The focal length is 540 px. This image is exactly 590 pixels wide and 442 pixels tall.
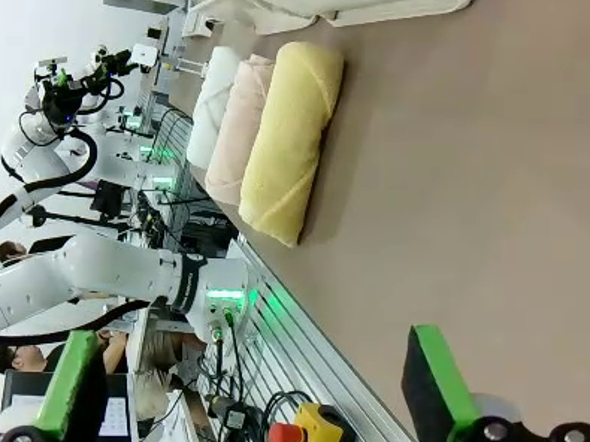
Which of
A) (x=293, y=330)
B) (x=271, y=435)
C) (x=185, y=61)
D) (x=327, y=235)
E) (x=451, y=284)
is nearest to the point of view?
(x=451, y=284)

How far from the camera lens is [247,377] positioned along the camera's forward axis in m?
1.060

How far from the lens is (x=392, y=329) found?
1.422ft

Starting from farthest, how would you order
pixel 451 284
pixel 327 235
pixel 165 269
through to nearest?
1. pixel 165 269
2. pixel 327 235
3. pixel 451 284

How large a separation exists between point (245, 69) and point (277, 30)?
14.8 cm

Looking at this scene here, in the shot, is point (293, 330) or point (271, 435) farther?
point (293, 330)

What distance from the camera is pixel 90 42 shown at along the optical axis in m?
4.516

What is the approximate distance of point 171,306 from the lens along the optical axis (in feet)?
3.577

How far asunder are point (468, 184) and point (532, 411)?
0.168 meters

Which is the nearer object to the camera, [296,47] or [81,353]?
[81,353]

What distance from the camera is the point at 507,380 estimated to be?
31.2 centimetres

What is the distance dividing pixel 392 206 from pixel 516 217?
5.79 inches

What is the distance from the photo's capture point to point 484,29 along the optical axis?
0.384 meters

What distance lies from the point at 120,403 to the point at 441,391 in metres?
1.391

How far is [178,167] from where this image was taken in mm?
2161

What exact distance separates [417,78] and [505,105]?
122 mm

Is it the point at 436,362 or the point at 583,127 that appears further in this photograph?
the point at 583,127

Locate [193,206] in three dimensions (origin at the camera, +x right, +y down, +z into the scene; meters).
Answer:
(-0.393, -0.054, 2.070)

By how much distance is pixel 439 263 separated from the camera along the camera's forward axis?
0.395 metres

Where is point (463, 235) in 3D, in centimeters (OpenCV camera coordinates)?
(12.2, 1.1, 37.7)

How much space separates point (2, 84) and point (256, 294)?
14.231 feet

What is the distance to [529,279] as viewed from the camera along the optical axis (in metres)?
0.312

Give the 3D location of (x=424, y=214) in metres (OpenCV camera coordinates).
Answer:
(0.104, -0.005, 0.424)
